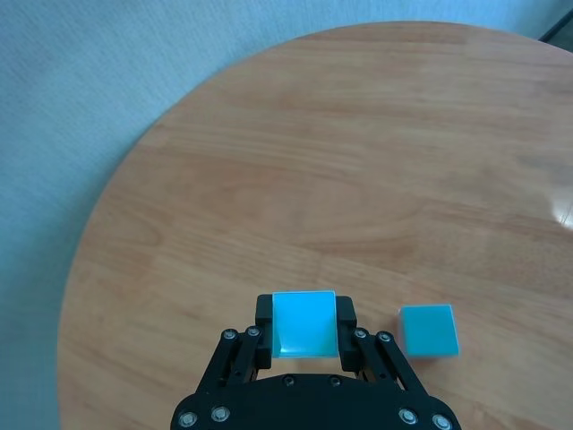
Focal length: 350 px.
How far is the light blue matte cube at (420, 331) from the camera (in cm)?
20.4
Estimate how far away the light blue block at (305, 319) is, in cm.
15.1
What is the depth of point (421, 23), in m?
0.41
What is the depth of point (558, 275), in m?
0.26
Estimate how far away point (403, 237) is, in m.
0.31
